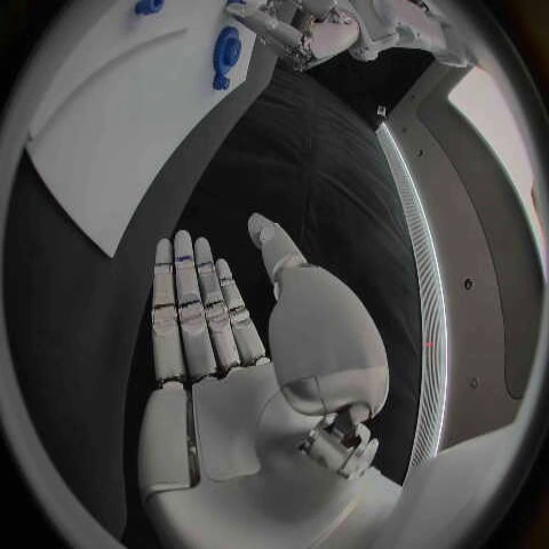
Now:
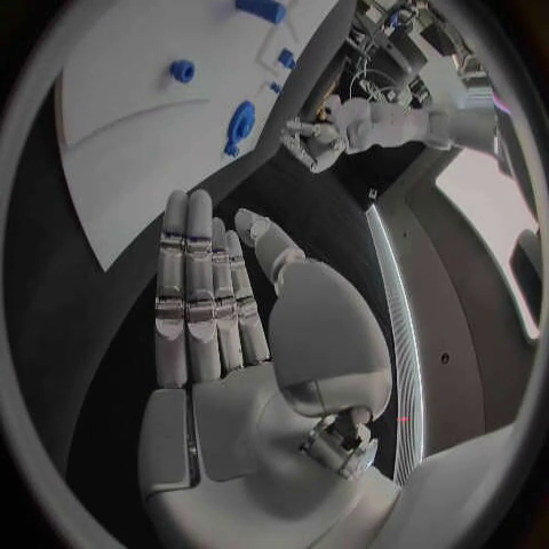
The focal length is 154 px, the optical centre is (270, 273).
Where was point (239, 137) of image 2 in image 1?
[227, 66]
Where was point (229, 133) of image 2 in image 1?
[215, 63]
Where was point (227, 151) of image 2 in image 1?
[216, 85]
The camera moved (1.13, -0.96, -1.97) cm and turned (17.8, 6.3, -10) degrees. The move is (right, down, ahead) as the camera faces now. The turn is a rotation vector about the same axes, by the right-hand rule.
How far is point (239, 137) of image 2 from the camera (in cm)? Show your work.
Same point in image 1: (227, 66)
Lens distortion: too large to triangulate
Depth by eye ≈ 21.4 cm
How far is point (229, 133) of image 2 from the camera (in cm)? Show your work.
Same point in image 1: (215, 63)
Lens distortion: too large to triangulate
Depth by eye ≈ 20.1 cm
